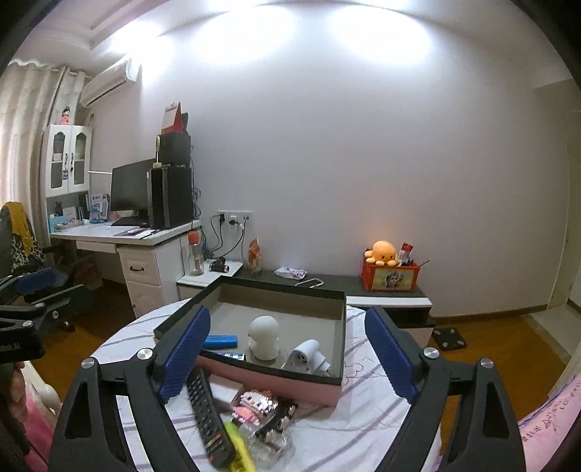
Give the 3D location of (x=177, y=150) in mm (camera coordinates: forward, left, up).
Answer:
(1120, 641, 579)

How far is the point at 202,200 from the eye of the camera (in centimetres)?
141.7

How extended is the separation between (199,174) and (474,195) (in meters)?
1.918

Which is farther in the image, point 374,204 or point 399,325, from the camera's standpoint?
point 374,204

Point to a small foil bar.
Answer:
[227, 355]

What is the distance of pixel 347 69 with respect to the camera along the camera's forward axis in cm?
104.1

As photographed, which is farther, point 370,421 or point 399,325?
point 399,325

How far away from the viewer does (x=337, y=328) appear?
393mm

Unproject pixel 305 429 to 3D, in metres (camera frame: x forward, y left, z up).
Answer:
(0.196, -0.022, -0.208)

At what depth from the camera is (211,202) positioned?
1410mm

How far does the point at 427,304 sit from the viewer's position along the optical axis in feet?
3.315

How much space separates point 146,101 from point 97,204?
1041 mm

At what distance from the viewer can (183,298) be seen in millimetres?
1194

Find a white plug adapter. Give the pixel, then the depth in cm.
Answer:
(305, 358), 26.2 cm

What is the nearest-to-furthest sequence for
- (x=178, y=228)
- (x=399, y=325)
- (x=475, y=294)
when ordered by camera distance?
1. (x=399, y=325)
2. (x=178, y=228)
3. (x=475, y=294)

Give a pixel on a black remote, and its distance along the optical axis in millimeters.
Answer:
(209, 414), 185 millimeters

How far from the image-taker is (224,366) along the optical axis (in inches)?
9.80

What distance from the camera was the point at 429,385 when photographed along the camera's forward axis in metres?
0.053

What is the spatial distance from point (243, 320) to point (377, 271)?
3.111 feet

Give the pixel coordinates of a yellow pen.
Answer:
[238, 443]

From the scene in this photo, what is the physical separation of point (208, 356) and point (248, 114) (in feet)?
4.544
